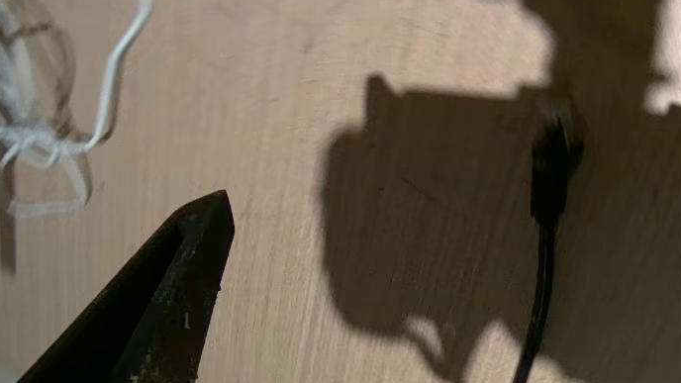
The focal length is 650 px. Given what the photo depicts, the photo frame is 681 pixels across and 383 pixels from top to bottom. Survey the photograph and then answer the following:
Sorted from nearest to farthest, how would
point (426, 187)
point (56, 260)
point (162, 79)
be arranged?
1. point (426, 187)
2. point (162, 79)
3. point (56, 260)

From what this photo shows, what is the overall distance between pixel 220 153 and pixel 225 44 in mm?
52

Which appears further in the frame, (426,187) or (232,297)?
(232,297)

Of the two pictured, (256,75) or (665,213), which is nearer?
(665,213)

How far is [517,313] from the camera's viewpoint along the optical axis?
9.85 inches

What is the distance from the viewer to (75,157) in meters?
0.378

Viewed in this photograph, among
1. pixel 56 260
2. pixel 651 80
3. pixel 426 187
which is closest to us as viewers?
pixel 651 80

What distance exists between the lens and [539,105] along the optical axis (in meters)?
0.223

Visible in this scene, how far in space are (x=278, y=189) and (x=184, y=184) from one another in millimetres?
59

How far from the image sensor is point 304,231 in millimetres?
300

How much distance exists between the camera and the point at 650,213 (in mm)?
210

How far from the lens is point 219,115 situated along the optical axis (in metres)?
0.309

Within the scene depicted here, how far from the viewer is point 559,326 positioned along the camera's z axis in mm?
241

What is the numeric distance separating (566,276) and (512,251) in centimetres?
2.3

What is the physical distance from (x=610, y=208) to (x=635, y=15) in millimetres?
66

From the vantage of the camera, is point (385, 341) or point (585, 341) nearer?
point (585, 341)

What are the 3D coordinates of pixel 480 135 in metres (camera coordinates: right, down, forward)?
(0.053, -0.021, 0.239)

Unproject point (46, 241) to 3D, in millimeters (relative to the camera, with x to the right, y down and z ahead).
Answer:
(-181, 32, 419)

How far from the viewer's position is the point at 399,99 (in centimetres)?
25.4

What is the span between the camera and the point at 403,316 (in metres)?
0.283

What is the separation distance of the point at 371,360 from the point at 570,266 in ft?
0.367

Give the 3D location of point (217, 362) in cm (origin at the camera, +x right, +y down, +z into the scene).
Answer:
(-6.8, 9.6, 36.1)

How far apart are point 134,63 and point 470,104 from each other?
17.7 centimetres
